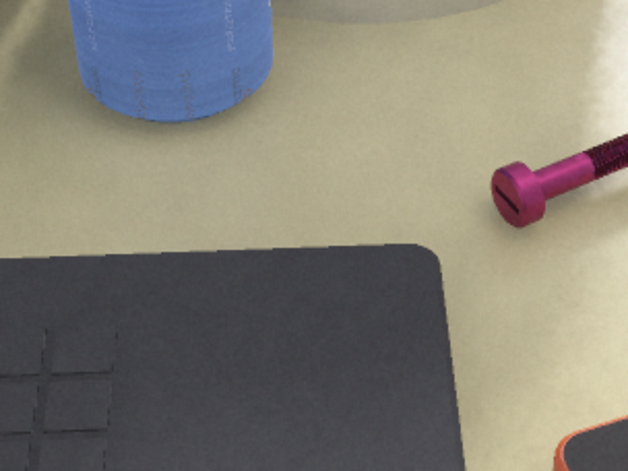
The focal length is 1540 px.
**In three-dimensional space, how far apart are the spot at (85,453) and the spot at (573,118) (inches)?**
Estimated: 7.9 inches.

**hey which is further back, the spot at (412,40) or the spot at (255,267)**
I think the spot at (412,40).

**40 inches — is the spot at (389,443) closer than that to the camera?**
Yes

**Is the spot at (189,321) farther from the camera than the spot at (573,118)?**
No

**how far away is the spot at (579,205) from the spot at (412,40)
(in inches)**
roughly 3.8 inches

**distance camera the spot at (579,205)
(in inches)**
Estimated at 18.4 inches.

**7 inches: is the spot at (85,453) farther than that from the camera?**
Yes

**Length of the straight line joining the spot at (255,267) and the spot at (189,321) (inches)?**
Approximately 1.0 inches.

